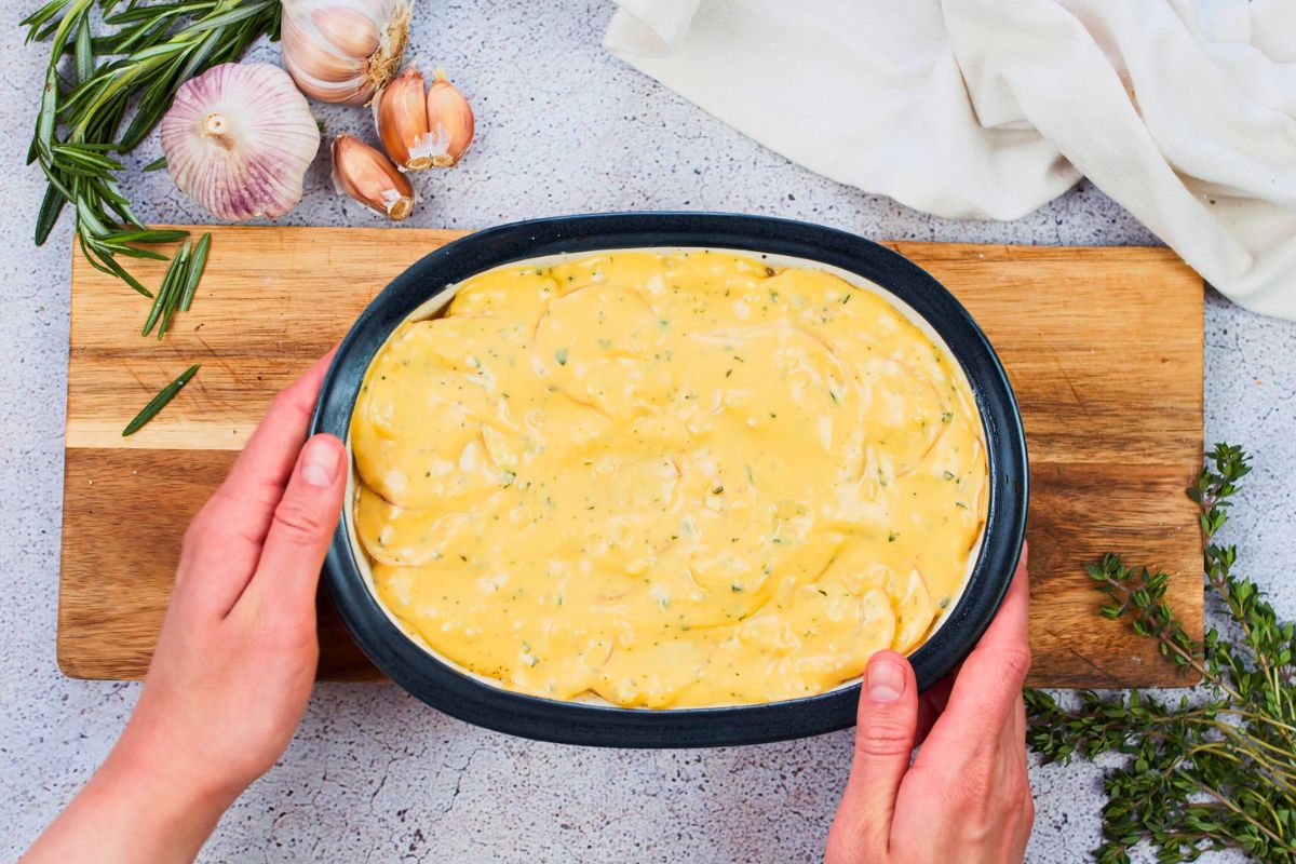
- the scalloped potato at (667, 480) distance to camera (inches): 20.1
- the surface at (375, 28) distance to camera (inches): 21.9
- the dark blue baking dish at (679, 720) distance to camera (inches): 19.8
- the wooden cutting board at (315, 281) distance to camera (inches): 22.1
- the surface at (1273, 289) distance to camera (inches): 22.9
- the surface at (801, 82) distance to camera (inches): 22.8
